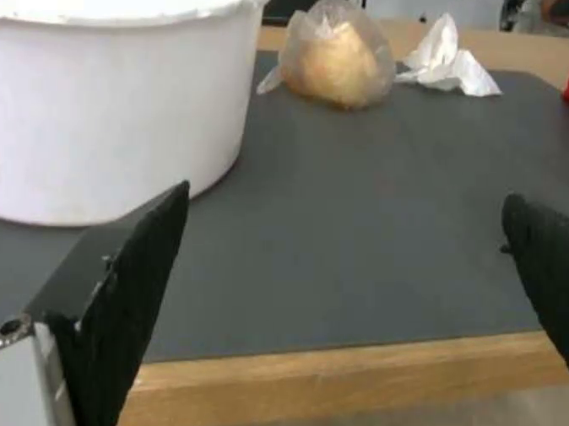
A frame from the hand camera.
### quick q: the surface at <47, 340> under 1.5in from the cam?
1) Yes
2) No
2

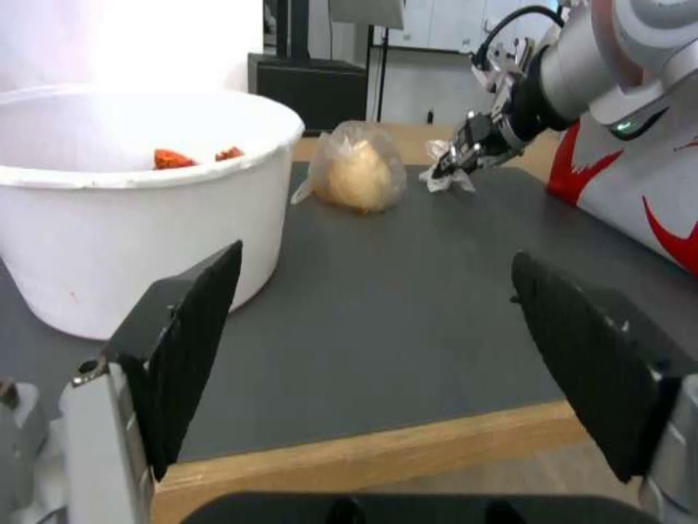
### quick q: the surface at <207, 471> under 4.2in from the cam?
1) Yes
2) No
2

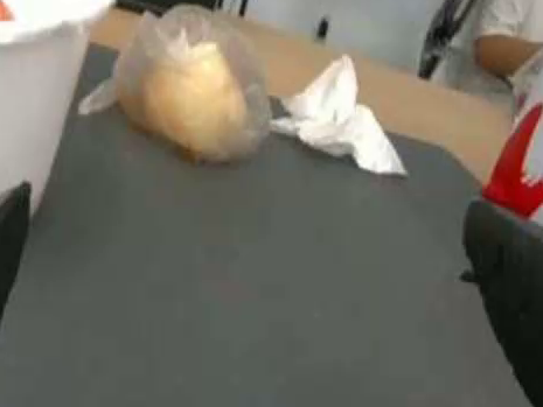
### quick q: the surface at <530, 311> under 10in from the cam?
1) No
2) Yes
2

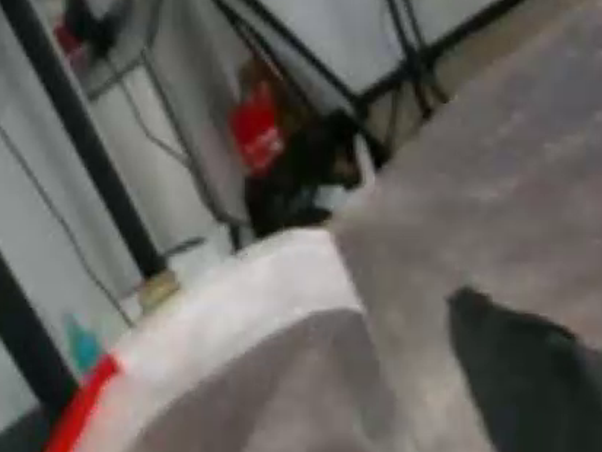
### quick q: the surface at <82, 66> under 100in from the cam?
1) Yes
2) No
1

